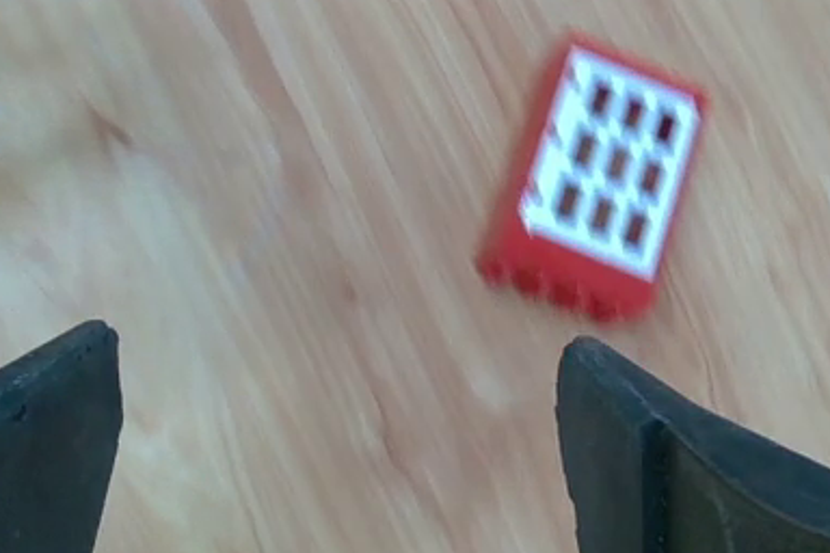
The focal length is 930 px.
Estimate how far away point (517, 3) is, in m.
0.398
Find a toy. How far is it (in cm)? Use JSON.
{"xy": [576, 234], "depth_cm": 34.8}
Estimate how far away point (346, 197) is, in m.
0.368
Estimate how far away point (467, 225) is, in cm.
37.5
